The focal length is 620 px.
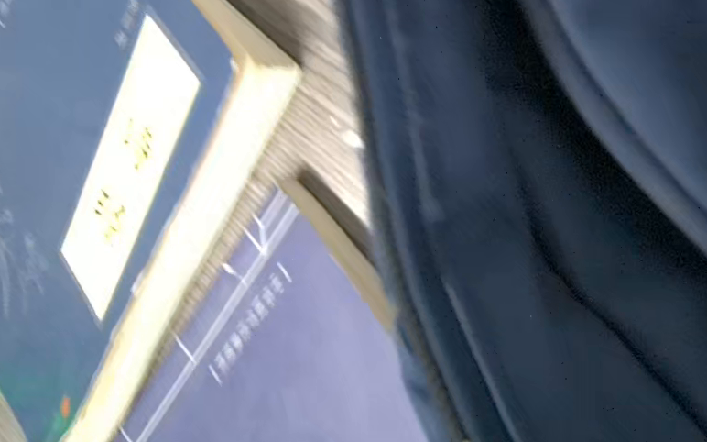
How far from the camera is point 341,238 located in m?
0.179

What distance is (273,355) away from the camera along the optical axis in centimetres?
19.3

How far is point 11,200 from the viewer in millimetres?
254

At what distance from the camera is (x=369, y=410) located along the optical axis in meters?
0.171

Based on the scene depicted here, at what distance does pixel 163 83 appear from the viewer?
0.616 feet

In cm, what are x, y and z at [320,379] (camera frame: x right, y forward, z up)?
(-0.8, 18.2, -4.1)

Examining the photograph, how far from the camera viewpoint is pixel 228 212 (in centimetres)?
20.0

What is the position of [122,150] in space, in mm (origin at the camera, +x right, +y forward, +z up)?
(-70, 205, 22)

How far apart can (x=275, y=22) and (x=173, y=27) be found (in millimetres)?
28

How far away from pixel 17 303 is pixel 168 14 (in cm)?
13.7

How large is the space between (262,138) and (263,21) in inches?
1.26

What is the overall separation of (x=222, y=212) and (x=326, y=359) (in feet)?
0.177

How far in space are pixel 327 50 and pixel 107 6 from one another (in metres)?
0.075

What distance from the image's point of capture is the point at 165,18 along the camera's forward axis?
0.183 m

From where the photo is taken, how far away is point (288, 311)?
7.36 inches

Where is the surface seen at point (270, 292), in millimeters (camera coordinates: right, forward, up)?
(-23, 191, -19)

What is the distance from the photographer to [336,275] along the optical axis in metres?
0.174
